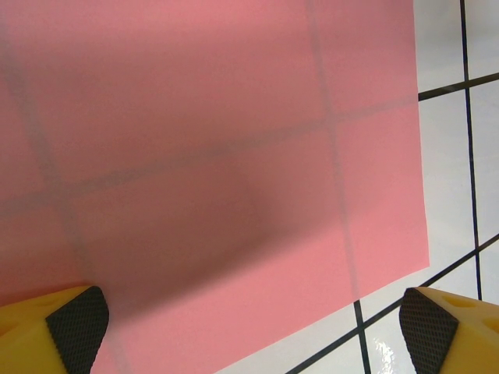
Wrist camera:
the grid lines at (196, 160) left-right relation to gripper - Left.
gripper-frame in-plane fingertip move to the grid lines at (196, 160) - Left by 1.9cm; up by 3.5cm.
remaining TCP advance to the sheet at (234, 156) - 3.4cm.
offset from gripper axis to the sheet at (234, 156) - Left by 0.6cm; up by 3.4cm.
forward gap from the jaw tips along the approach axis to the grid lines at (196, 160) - 2.8cm.
